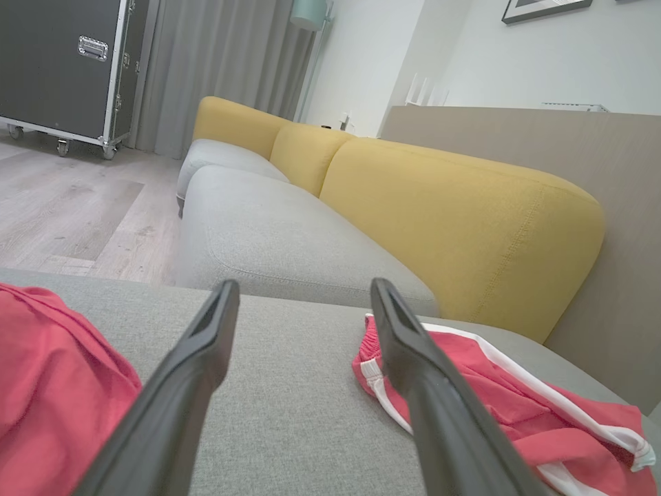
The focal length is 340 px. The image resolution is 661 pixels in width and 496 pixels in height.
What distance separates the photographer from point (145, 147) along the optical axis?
310.7 centimetres

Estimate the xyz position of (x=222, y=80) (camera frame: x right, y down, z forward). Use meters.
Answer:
(-1.033, -1.594, 3.177)

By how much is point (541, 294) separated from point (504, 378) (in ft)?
1.957

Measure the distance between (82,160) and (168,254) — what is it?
4.826 feet

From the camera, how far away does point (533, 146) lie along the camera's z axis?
43.70 inches

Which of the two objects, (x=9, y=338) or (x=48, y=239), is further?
(x=48, y=239)

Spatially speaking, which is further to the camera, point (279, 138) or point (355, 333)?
point (279, 138)

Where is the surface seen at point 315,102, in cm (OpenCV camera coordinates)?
(-14.2, -129.3, 305.0)

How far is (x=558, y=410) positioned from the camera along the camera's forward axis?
0.289 m

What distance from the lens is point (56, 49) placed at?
182.7 centimetres

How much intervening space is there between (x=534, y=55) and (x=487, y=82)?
225 mm

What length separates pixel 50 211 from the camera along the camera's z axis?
1.263 m

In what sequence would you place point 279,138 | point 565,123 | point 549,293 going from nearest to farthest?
point 549,293 < point 565,123 < point 279,138

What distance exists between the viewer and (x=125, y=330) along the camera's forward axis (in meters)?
0.270

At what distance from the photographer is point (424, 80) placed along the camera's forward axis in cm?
187.5

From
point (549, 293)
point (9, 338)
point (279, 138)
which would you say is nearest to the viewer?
point (9, 338)

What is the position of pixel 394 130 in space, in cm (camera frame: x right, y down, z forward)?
(33.9, -62.4, 184.9)

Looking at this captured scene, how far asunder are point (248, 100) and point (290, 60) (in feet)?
1.872

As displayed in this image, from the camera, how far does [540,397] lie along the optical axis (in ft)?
0.982

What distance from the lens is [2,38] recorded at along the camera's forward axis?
1705 millimetres

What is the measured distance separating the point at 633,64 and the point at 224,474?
5.203 feet

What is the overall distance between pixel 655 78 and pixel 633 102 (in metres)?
0.080

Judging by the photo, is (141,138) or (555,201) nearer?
(555,201)
